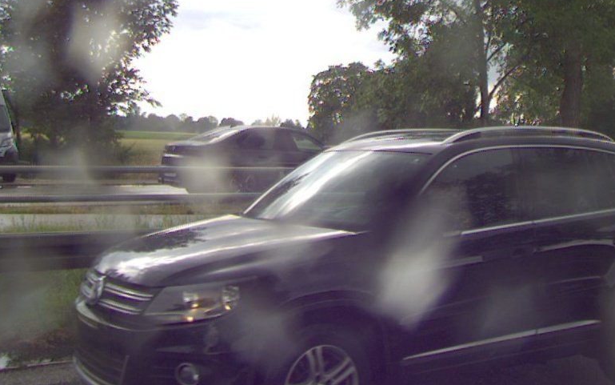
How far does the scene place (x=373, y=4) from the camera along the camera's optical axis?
2968cm

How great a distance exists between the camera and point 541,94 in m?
37.3

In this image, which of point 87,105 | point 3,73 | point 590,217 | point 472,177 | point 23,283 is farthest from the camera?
point 3,73

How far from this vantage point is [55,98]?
34.7m

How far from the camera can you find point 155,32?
3337cm

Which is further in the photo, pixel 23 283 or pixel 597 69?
pixel 597 69

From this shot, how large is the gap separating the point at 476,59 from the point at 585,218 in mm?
27365

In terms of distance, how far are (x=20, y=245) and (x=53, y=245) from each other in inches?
10.5

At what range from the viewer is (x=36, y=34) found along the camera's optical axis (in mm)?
30837

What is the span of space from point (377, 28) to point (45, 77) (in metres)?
14.1

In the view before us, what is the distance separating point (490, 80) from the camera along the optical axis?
106ft

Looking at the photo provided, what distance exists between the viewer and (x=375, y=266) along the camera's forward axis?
4307 mm

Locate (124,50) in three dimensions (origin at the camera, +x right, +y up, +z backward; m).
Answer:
(-7.78, 5.79, -32.98)

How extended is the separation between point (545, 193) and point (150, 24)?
32686mm

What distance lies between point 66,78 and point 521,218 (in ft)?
97.1

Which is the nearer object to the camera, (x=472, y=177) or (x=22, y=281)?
(x=472, y=177)

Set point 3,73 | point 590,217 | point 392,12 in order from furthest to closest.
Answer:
point 3,73 → point 392,12 → point 590,217

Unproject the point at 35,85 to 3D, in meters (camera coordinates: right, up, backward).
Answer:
(-11.81, 4.49, -33.68)

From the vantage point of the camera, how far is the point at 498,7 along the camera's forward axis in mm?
28549

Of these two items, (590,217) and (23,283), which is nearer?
(590,217)

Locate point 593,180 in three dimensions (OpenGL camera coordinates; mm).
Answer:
(1982, 85, -5537)

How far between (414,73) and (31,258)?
2392 cm

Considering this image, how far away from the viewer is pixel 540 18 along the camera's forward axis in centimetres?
3101
